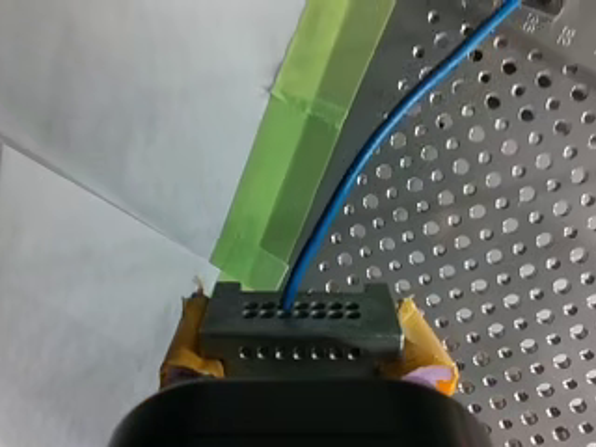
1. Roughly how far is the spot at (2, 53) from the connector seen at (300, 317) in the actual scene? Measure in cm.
around 39.1 cm
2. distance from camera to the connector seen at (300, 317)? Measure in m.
around 0.123 m
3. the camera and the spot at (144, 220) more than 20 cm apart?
yes
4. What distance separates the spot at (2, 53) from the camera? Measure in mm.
around 414 mm
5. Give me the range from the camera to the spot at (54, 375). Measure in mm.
around 435 mm
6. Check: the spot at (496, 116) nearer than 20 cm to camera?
no
